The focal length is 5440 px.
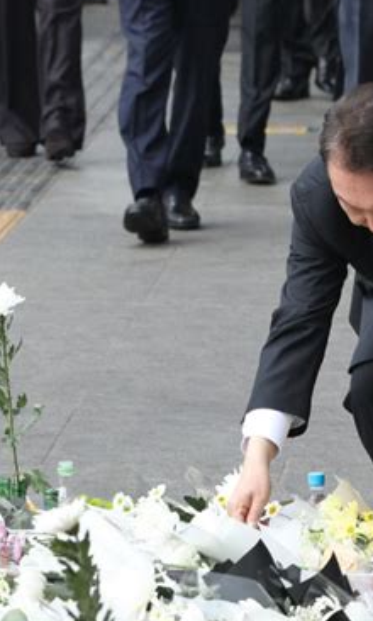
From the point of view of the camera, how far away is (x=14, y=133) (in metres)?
24.4

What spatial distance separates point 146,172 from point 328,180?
345 inches

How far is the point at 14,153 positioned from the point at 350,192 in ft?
43.7

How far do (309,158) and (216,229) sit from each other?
257 cm

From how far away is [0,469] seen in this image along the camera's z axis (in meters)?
15.0

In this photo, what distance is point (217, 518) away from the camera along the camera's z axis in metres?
11.5

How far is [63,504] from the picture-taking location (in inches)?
469

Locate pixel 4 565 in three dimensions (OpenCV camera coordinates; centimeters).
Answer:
(-37, 52, 1119)

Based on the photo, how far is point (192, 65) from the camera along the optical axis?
69.8 ft

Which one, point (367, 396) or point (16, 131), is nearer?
point (367, 396)

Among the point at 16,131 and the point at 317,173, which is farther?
the point at 16,131

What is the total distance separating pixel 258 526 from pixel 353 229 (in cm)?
76

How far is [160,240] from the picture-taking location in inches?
823

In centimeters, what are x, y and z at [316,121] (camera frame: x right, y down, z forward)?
(63, -91, 2622)

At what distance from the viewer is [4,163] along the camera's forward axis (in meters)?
24.4

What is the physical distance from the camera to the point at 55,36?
23438 millimetres

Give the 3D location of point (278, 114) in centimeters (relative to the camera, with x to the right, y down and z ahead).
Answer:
(46, -97, 2682)

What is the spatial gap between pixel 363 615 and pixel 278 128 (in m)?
15.3

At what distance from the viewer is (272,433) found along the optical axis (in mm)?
11744

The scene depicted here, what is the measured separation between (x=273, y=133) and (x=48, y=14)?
8.09 feet
